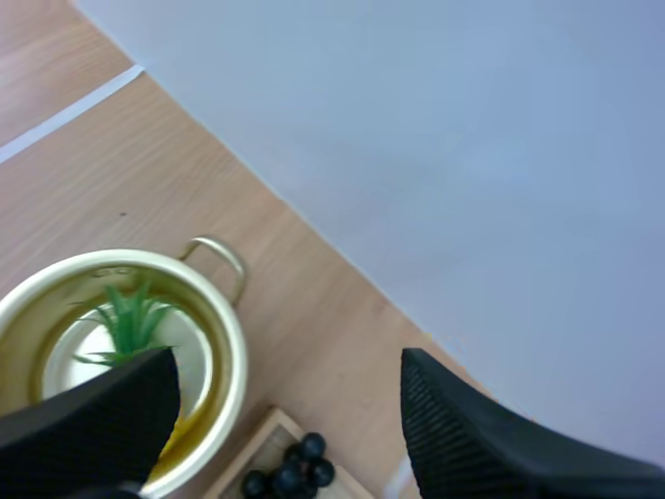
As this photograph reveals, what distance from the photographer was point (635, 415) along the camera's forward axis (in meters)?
0.285

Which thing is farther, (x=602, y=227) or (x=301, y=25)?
(x=301, y=25)

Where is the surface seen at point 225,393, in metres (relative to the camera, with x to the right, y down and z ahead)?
(-0.075, 0.096, 0.275)

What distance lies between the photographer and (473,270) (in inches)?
11.36

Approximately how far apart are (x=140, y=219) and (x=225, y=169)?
94 millimetres

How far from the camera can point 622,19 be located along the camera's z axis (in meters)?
0.131

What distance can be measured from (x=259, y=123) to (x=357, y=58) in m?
0.140

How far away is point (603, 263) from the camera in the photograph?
207mm

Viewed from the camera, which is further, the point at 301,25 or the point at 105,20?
the point at 105,20

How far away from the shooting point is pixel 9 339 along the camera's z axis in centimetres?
25.9

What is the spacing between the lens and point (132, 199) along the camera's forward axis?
36.7 cm

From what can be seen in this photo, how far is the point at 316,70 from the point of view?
0.243 meters

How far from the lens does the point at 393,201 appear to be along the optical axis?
29.0 cm

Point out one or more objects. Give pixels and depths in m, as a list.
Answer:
- grapes (292,468): 0.296 m

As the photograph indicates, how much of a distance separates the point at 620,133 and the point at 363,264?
0.262 meters

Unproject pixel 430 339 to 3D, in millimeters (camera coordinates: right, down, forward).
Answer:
(98, 88, 412)

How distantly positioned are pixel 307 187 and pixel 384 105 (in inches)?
5.77

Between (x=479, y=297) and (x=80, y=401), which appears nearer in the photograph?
(x=80, y=401)
